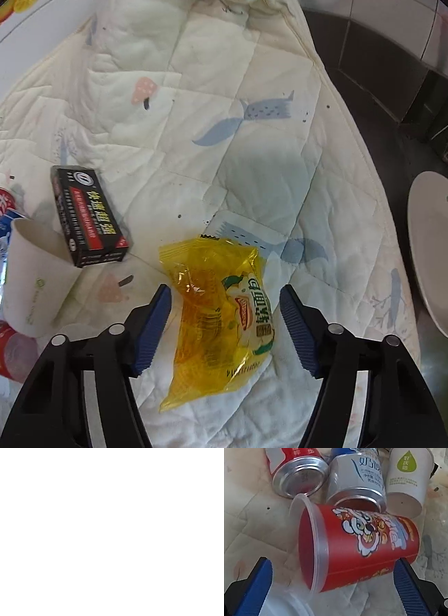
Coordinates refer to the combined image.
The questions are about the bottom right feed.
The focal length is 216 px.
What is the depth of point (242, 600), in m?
0.077
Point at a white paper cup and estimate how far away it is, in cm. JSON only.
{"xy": [408, 479], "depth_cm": 23.9}
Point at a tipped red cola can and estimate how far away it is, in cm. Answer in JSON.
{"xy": [290, 454], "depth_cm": 21.5}
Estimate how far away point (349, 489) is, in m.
0.208
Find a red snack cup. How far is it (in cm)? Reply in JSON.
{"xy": [360, 544], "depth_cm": 16.0}
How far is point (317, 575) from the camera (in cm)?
14.0
